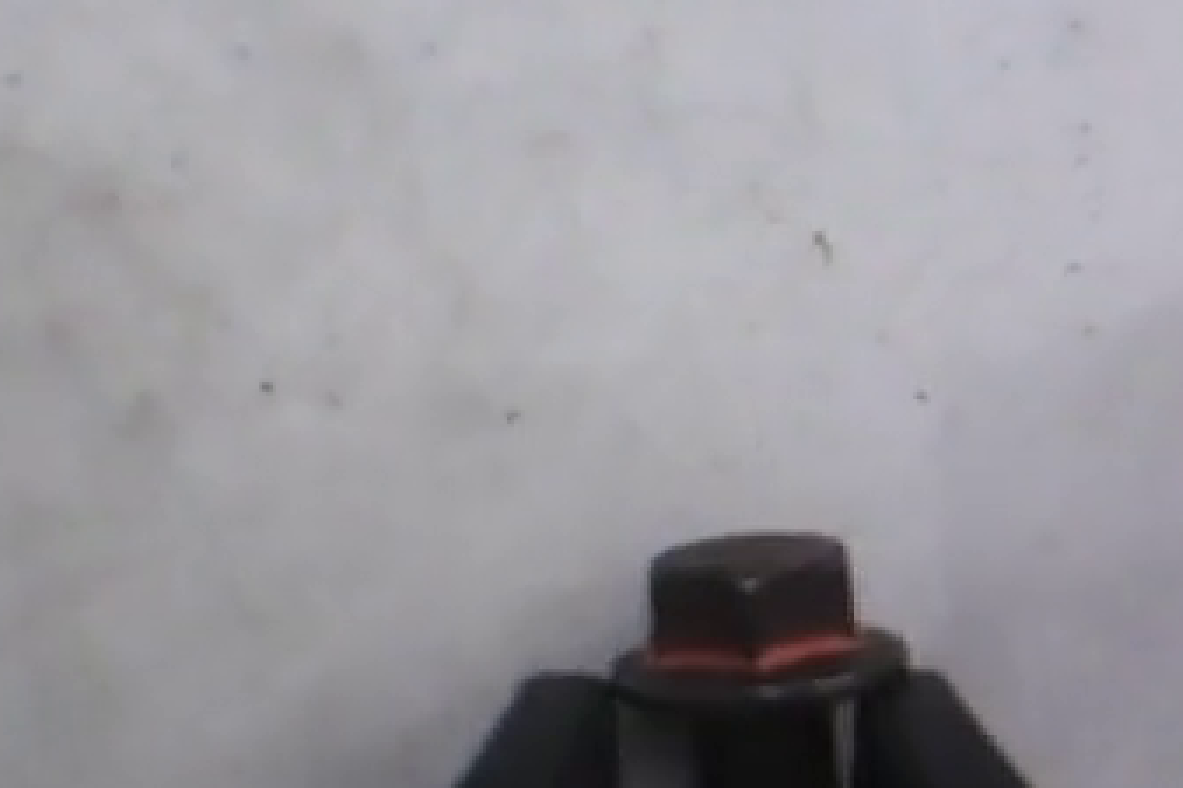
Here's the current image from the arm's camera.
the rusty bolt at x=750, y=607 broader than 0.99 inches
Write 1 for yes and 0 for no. 0
